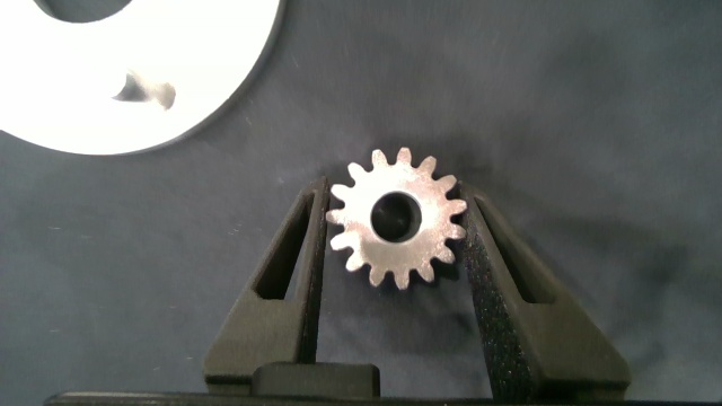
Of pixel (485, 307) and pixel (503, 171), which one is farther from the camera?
pixel (503, 171)
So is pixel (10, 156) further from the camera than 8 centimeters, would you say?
yes
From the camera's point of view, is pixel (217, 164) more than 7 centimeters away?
yes
